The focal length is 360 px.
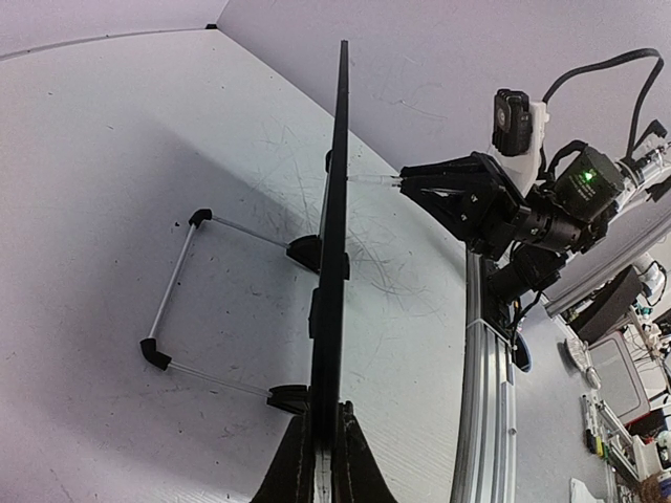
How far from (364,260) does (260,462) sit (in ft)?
0.920

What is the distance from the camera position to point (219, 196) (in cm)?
36.4

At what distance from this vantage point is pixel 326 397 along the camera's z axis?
77 mm

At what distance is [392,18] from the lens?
0.586 metres

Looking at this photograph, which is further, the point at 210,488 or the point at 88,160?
the point at 88,160

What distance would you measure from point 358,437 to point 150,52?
584 millimetres

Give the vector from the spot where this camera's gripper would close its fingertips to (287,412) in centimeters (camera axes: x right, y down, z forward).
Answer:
(-3.1, 8.0, 16.6)

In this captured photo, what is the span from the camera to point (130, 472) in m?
0.166

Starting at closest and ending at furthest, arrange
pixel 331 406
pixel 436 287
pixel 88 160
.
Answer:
pixel 331 406 → pixel 88 160 → pixel 436 287

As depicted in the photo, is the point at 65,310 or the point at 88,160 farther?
the point at 88,160

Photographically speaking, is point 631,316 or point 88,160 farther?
point 631,316

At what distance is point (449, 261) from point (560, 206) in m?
0.310

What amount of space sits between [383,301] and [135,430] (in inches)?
12.03

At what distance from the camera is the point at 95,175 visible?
281mm

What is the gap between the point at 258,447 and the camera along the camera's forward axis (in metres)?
0.228

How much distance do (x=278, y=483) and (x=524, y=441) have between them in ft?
1.671

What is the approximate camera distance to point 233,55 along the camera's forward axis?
614mm

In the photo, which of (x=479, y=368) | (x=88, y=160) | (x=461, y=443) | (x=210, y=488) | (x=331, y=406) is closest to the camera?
(x=331, y=406)

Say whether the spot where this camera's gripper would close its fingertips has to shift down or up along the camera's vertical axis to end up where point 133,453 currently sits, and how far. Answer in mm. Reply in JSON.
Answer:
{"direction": "down", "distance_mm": 79}

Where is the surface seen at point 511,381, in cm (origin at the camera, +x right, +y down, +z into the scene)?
(27.6, 20.5, 45.9)

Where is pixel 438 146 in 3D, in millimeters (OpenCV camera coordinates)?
(226, -199, 677)

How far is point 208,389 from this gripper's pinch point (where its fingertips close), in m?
0.174

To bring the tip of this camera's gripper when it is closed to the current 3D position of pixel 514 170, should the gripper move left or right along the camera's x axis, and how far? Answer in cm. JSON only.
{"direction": "right", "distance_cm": 16.3}

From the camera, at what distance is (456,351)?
0.448 m

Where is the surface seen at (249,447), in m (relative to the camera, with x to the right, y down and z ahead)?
(-0.055, 0.145, 0.223)

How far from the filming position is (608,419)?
0.615 meters

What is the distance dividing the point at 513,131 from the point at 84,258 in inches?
13.96
